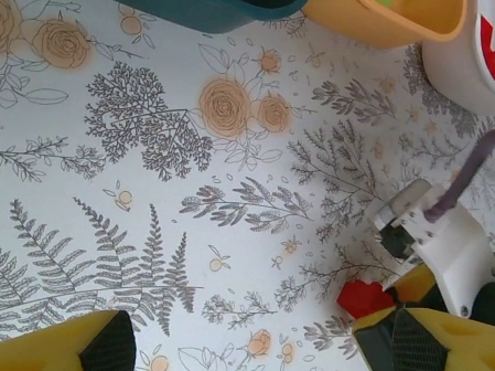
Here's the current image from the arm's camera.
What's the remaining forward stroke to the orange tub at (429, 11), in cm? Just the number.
33.5

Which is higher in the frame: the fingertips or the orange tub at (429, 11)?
the orange tub at (429, 11)

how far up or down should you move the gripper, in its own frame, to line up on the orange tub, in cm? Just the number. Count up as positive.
+3.4

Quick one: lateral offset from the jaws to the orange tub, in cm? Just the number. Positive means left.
-15.2

